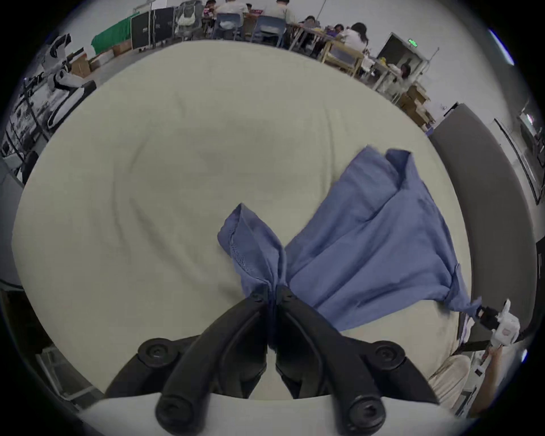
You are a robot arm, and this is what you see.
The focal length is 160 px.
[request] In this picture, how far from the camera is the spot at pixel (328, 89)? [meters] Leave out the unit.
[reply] 0.416
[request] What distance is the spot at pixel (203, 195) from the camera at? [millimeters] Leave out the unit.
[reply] 186
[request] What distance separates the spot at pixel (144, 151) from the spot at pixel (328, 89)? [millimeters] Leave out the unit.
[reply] 567
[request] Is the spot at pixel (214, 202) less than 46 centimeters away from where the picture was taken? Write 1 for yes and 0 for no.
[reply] 1
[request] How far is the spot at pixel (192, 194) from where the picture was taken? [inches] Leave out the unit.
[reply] 7.2
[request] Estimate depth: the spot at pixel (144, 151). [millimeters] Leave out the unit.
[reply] 187
